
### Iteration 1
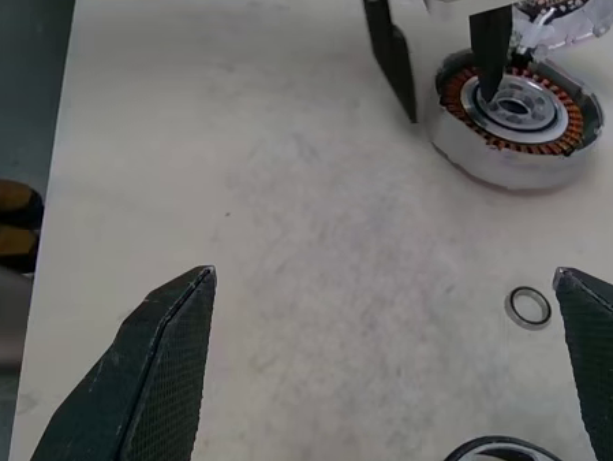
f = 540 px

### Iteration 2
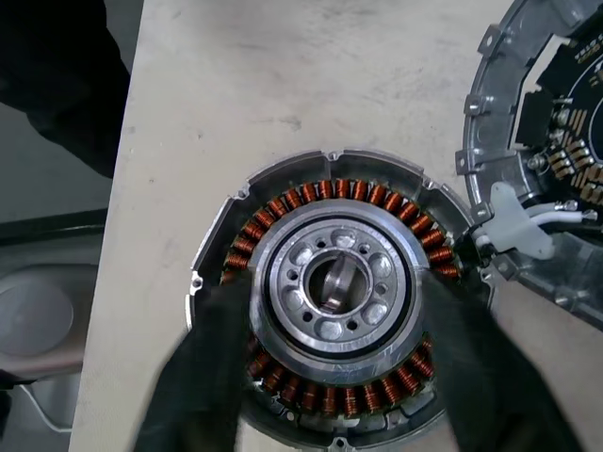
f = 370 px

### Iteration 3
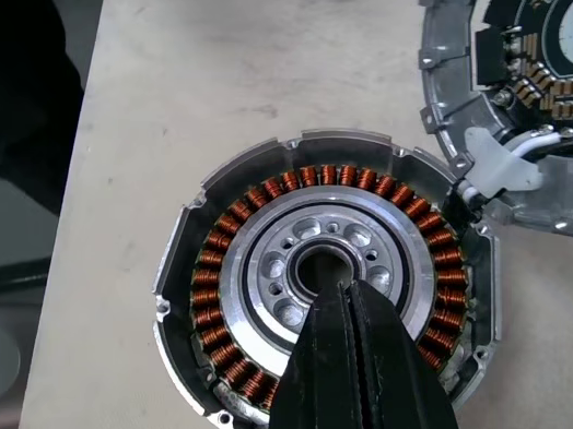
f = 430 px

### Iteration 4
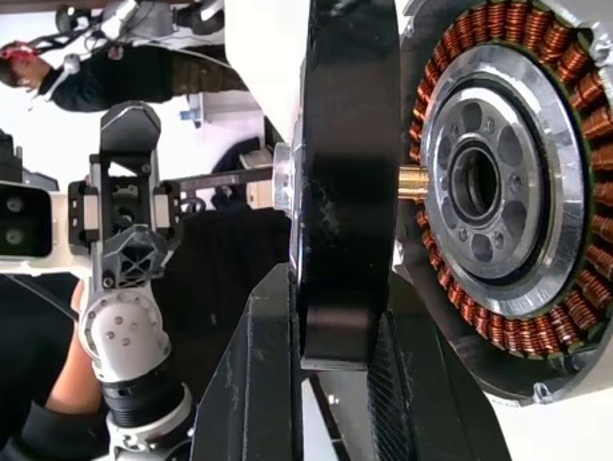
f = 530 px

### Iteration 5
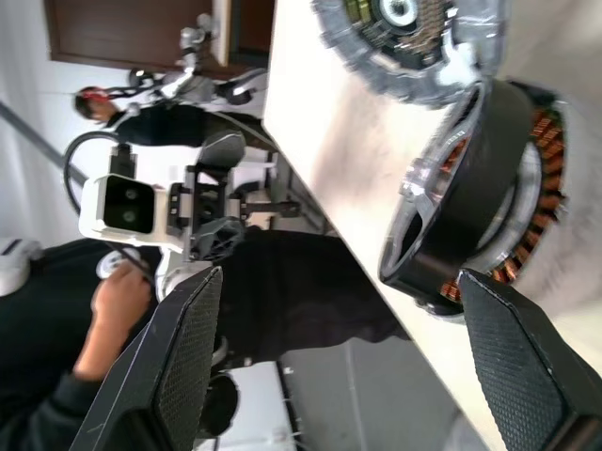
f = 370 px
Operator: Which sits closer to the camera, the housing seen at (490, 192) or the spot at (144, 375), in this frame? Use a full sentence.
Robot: Between the housing seen at (490, 192) and the spot at (144, 375), the one that comes first in depth is the spot at (144, 375).
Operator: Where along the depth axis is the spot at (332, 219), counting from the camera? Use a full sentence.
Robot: Seen from the camera, the spot at (332, 219) lies at a depth of 403 mm.
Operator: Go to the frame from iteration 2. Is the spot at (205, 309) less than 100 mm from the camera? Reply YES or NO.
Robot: YES
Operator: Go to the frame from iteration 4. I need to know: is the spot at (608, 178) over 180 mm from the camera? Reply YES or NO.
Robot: NO
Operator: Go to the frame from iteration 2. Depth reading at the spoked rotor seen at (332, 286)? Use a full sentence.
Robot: The spoked rotor seen at (332, 286) is at a depth of 102 mm.
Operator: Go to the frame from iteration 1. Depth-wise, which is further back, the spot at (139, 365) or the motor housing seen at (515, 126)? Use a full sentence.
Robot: Of the pair the spot at (139, 365) and the motor housing seen at (515, 126), the one farther out is the motor housing seen at (515, 126).
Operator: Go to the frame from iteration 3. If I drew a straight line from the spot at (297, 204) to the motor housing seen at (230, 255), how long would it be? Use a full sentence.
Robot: The distance from the spot at (297, 204) to the motor housing seen at (230, 255) is 22 mm.
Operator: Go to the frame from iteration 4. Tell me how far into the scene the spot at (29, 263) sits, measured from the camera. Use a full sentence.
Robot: The spot at (29, 263) appears at a camera distance of 251 mm.
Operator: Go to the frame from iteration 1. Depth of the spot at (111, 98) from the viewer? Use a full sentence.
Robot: The camera sees the spot at (111, 98) at a depth of 278 mm.
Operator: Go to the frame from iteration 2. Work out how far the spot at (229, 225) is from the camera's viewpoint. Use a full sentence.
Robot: The spot at (229, 225) has a depth from the camera of 113 mm.
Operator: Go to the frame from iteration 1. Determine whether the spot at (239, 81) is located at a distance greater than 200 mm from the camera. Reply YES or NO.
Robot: YES
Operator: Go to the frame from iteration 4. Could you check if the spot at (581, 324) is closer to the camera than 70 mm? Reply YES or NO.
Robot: NO
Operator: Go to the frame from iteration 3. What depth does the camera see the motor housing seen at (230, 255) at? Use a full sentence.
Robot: The estimated depth of the motor housing seen at (230, 255) from the camera is 111 mm.
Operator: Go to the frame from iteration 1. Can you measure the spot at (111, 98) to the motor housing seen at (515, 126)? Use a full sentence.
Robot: From the spot at (111, 98) to the motor housing seen at (515, 126) it is 205 mm.
